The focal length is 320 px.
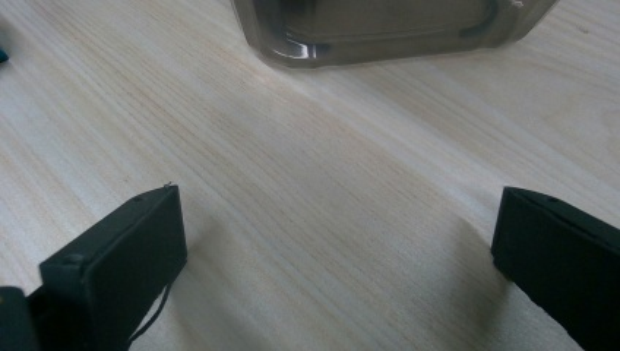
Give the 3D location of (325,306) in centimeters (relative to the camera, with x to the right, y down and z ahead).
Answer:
(0.5, 3.8, 9.1)

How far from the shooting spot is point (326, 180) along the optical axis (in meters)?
0.109

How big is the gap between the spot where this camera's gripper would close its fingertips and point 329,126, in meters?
0.026

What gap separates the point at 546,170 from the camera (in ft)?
0.363

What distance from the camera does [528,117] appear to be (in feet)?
0.396

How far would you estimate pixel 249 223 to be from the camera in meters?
0.103

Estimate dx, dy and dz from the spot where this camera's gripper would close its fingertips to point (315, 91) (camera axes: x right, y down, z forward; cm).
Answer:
(-0.7, -4.0, 1.4)

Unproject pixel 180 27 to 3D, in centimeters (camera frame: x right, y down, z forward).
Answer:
(-5.9, -6.7, 14.4)

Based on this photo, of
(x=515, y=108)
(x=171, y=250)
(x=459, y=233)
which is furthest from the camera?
(x=515, y=108)

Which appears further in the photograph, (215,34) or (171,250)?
(215,34)

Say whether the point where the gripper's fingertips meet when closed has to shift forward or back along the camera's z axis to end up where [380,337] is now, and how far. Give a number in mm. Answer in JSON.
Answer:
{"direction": "back", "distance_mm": 25}

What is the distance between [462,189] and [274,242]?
2.58 inches

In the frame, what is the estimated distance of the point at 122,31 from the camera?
14.3 centimetres

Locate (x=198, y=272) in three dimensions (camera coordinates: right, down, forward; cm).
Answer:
(-3.4, 3.0, 9.6)

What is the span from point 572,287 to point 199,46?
14.8 cm

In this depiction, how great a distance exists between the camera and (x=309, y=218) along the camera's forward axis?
4.07 inches

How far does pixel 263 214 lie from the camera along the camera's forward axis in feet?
0.341

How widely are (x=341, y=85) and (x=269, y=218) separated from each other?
6.2cm

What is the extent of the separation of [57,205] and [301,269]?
0.277ft

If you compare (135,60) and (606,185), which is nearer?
(606,185)

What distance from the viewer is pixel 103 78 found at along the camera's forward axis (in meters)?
0.130

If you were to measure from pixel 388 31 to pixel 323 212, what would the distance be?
8.9 centimetres

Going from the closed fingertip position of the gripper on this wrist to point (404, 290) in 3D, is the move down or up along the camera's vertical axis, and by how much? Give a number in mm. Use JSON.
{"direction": "down", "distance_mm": 27}

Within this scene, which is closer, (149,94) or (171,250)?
(171,250)

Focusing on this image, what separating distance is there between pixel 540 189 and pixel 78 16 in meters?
0.206

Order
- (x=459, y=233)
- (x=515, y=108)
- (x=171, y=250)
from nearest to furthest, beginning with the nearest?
(x=171, y=250) < (x=459, y=233) < (x=515, y=108)

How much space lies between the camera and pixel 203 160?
11.3 centimetres
